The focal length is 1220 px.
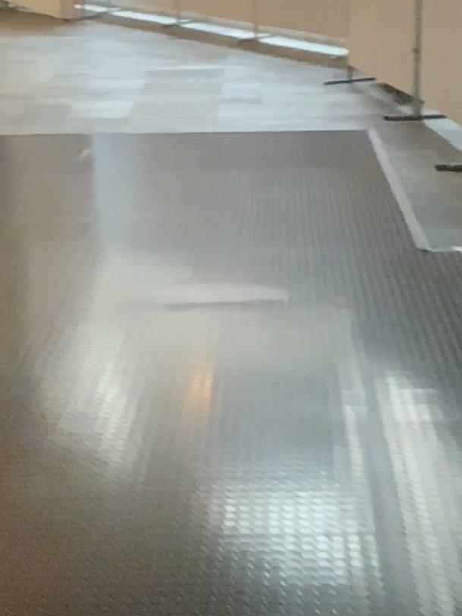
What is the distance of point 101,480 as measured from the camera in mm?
3139

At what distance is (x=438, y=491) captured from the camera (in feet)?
9.99

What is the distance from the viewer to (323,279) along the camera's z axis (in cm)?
463

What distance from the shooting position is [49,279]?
4.69m

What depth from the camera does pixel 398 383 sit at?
370cm

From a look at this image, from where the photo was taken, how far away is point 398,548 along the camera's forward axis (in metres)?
2.79

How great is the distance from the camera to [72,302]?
4487mm

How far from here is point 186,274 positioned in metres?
4.73

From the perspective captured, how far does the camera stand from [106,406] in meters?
3.60
